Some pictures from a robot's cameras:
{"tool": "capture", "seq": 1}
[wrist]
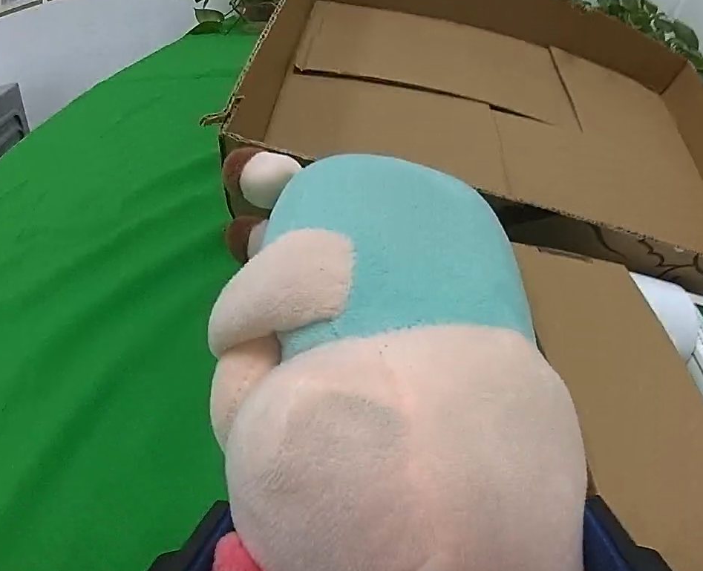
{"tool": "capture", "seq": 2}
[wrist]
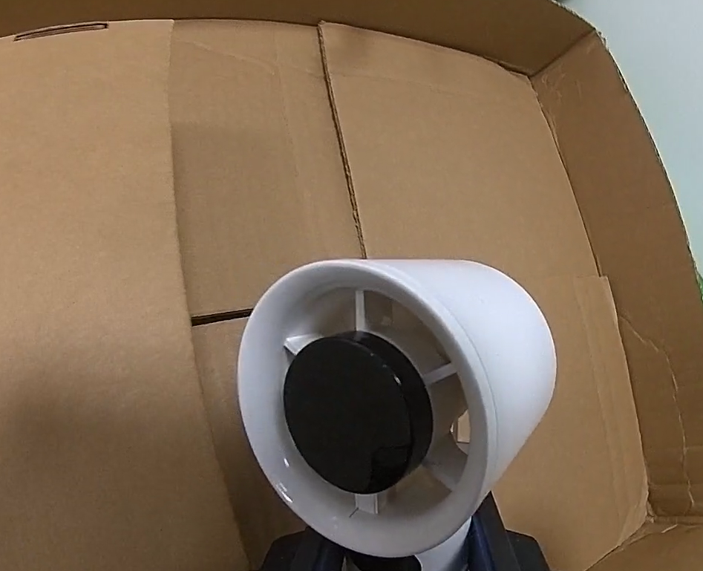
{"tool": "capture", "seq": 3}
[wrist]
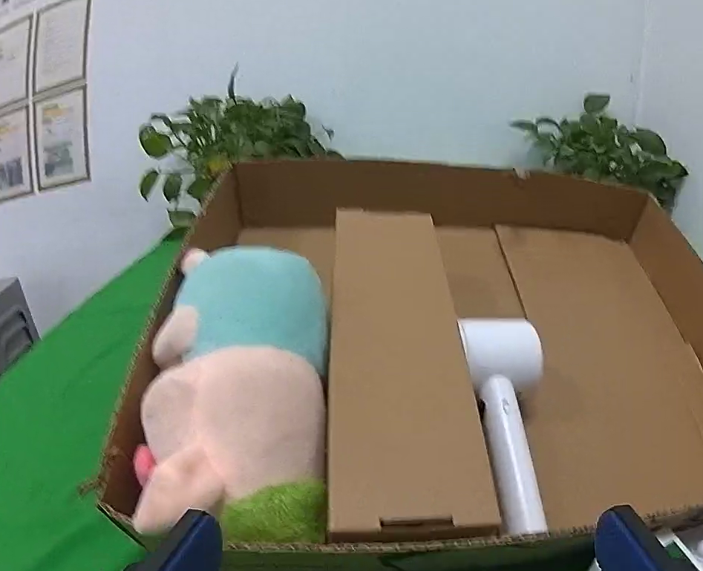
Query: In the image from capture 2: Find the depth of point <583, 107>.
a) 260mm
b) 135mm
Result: a)
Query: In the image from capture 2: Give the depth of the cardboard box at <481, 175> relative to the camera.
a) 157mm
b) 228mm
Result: b)
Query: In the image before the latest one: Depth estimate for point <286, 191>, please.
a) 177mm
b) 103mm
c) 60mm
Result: a)
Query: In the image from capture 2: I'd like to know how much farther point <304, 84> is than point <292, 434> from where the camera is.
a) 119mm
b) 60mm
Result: a)
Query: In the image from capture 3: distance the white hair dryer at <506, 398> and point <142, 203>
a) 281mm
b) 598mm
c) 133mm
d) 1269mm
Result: d)
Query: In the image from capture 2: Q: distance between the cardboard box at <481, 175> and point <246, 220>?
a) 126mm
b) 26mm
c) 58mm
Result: a)
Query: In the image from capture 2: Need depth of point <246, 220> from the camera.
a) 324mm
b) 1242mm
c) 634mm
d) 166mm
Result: d)
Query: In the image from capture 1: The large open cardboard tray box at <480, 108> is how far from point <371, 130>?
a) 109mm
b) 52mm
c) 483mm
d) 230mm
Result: a)
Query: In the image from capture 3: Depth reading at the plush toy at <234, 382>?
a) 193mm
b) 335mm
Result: a)
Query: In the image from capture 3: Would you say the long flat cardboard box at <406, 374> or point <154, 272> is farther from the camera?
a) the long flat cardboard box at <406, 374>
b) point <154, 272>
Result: b)
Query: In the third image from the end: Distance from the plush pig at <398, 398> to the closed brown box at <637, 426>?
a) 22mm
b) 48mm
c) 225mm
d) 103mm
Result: d)
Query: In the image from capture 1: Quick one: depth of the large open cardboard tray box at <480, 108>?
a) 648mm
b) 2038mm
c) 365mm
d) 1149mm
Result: c)
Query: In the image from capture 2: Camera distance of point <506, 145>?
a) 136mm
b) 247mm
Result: b)
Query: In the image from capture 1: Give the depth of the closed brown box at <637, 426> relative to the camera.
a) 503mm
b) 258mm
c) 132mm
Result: c)
